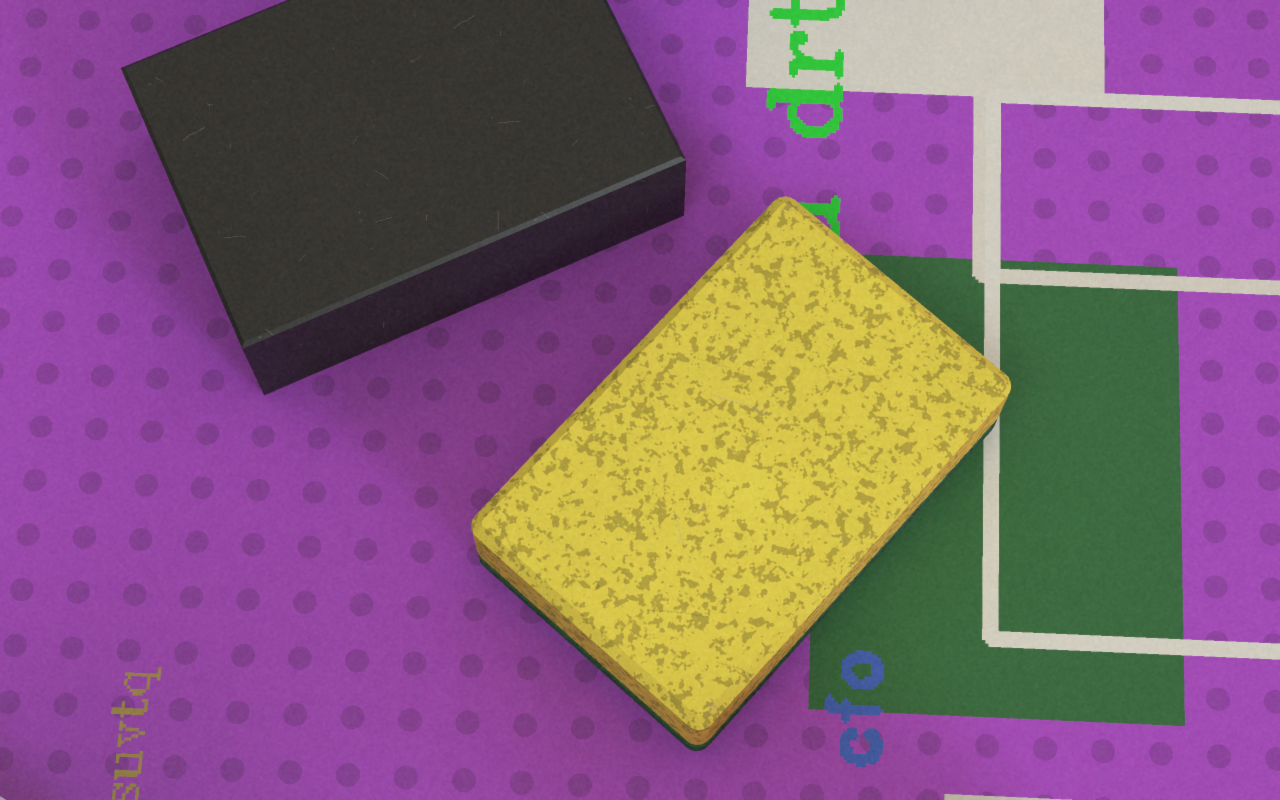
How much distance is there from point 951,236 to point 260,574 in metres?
0.148

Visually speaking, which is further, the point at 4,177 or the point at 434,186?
the point at 4,177

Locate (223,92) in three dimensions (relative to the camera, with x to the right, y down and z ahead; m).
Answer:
(-0.078, -0.057, 0.484)

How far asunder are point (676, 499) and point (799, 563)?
2.5 centimetres

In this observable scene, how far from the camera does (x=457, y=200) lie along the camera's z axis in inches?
18.78

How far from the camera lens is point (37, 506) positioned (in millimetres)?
491

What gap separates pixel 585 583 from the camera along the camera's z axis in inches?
18.12

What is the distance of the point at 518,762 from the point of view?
0.477 meters

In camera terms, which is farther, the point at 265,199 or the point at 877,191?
the point at 877,191

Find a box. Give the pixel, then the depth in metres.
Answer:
(401, 161), 0.479 metres

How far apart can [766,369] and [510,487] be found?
51 mm

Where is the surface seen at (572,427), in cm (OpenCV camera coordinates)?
(-1.2, 0.5, 46.9)

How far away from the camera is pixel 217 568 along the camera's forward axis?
48.7 centimetres

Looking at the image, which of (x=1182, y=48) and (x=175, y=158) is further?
(x=1182, y=48)

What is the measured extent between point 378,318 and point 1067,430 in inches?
5.21

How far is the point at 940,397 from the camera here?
0.470 meters

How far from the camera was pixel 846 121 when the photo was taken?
1.686ft

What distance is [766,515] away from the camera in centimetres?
46.4
